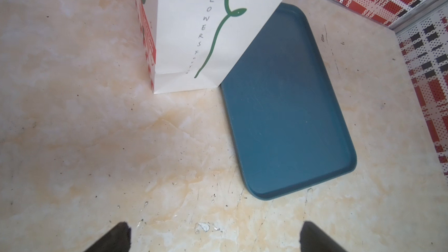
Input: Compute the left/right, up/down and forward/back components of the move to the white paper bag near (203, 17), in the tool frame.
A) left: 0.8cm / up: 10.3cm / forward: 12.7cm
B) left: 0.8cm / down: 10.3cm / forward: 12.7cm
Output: A)
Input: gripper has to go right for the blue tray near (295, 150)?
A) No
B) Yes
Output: B)
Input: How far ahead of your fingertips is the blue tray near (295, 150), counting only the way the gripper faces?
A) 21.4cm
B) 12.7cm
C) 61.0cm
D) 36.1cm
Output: A)
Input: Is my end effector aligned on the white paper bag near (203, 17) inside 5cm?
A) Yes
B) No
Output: B)
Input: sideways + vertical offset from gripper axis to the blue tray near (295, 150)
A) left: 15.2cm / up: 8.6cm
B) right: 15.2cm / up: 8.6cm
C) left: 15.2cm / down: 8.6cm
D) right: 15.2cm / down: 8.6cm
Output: D)
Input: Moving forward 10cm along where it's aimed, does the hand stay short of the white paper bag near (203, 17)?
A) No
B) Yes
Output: B)
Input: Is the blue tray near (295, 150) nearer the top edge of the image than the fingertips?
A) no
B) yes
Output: B)
